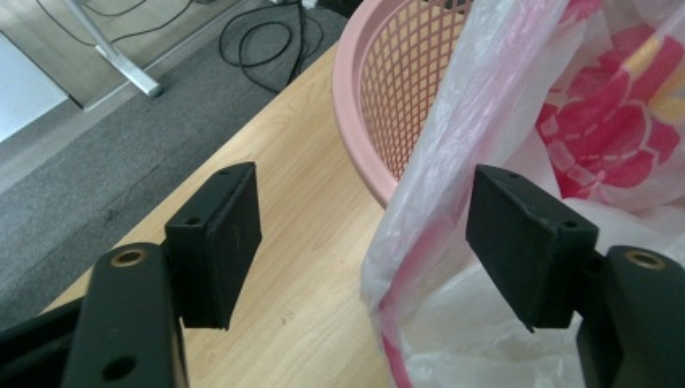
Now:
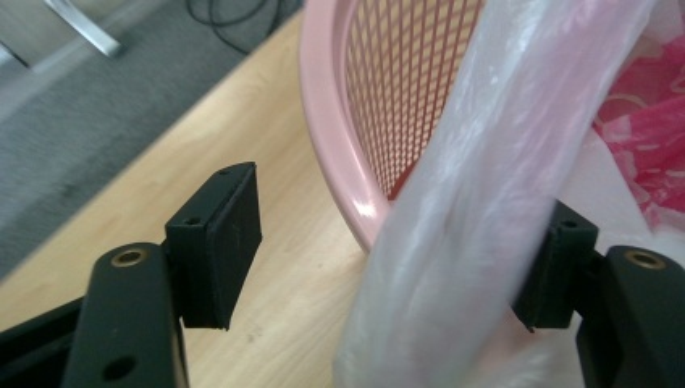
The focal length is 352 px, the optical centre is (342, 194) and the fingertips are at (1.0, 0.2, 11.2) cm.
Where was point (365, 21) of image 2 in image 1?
[380, 53]
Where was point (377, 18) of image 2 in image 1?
[388, 53]
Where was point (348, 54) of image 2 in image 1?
[363, 83]
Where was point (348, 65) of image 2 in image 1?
[362, 91]
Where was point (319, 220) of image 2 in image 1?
[341, 224]
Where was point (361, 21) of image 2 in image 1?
[376, 52]
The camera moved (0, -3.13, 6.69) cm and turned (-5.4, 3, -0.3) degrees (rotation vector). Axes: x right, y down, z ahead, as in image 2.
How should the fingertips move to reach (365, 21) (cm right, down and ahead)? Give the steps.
Match in image 1: (380, 53)
Lens distortion: small
Corrected for the turn = (380, 53) rotated by (5.4, -3, 0.3) degrees = (364, 14)
Parallax in y = 14 - 21 = -7 px, too small to triangulate
Estimated depth ≈ 15.5 cm
Right of the camera = (x - centre x) × depth / focal length = (365 - 342) × 15.5 / 352 = 1.0 cm
Down from the camera = (y - centre y) × depth / focal length = (21 - 194) × 15.5 / 352 = -7.6 cm
Offset = (right, down, depth) - fingertips = (1.0, -7.6, 15.5) - (1.0, 0.2, 11.2) = (0.0, -7.8, 4.3) cm
Between the fingers? no
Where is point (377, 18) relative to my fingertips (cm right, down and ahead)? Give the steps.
Match in image 1: (388, 53)
Lens distortion: small
Corrected for the turn = (388, 53) rotated by (5.4, -3, 0.3) degrees = (372, 14)
Parallax in x = 372 - 377 = -5 px, too small to triangulate
Estimated depth ≈ 16.4 cm
Right of the camera = (x - centre x) × depth / focal length = (377 - 342) × 16.4 / 352 = 1.6 cm
Down from the camera = (y - centre y) × depth / focal length = (18 - 194) × 16.4 / 352 = -8.2 cm
Offset = (right, down, depth) - fingertips = (1.6, -8.2, 16.4) - (1.0, 0.2, 11.2) = (0.6, -8.4, 5.2) cm
Between the fingers? no
